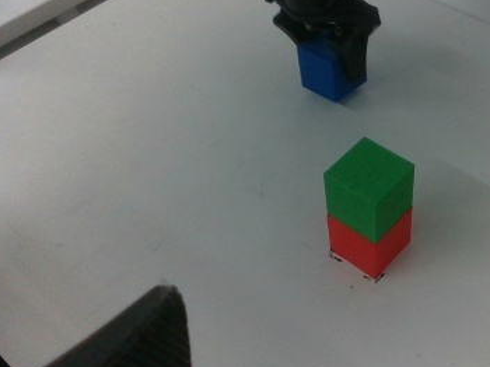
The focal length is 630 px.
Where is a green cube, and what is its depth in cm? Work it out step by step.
Location: (368, 179)
Edges: (333, 165), (405, 211)
Span in the image = √((405 − 333)² + (211 − 165)²) = 85 px
Real span ≈ 6.8 cm
Depth = focal length × real span / span in the image = 630 × 6.8 / 85 = 50.4 cm
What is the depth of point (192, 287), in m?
0.518
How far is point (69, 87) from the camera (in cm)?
69.3
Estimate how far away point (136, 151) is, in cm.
62.4
